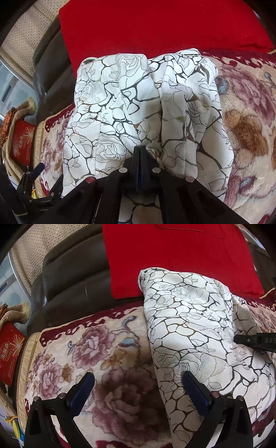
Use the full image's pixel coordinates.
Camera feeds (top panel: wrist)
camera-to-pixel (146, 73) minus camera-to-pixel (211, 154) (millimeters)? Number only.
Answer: 26
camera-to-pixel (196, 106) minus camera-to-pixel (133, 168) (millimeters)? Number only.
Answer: 20
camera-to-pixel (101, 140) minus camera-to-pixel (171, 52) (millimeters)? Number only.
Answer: -88
